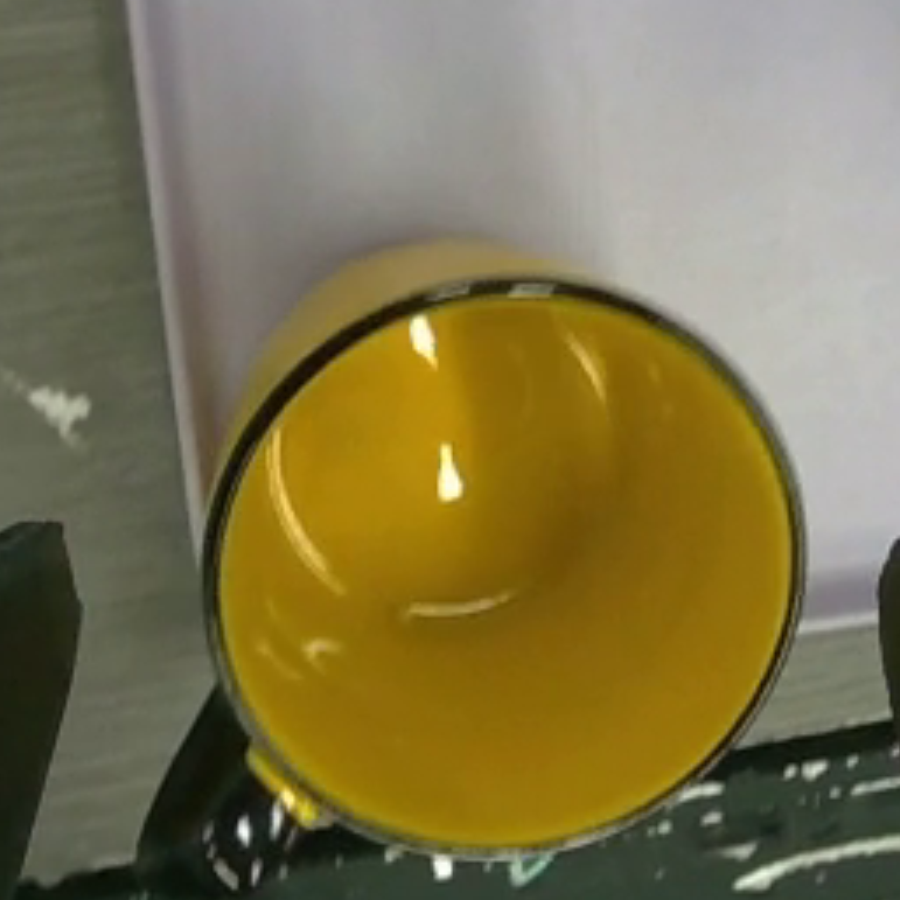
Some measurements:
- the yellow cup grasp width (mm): 87
